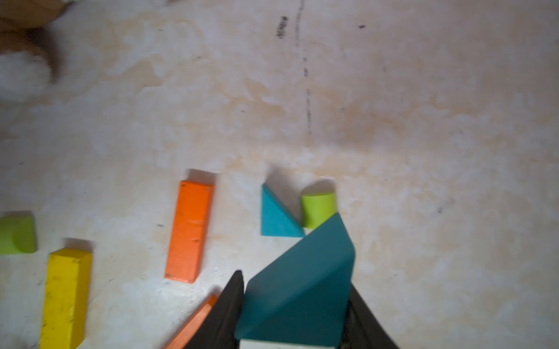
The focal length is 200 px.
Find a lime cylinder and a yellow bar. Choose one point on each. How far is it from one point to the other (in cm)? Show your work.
Lime cylinder: at (317, 208), depth ≈ 18.6 cm
Yellow bar: at (65, 296), depth ≈ 18.8 cm
Gap across the image ≈ 25.5 cm
Depth gap = 18.8 - 18.6 = 0.2 cm
Distance = √(gap across the image² + depth gap²) = √(25.5² + 0.2²) = 25.5 cm
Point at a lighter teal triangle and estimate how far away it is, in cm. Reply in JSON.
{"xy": [277, 219], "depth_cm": 17.4}
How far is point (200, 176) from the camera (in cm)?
20.1
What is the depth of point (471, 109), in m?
0.205
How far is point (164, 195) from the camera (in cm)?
20.0
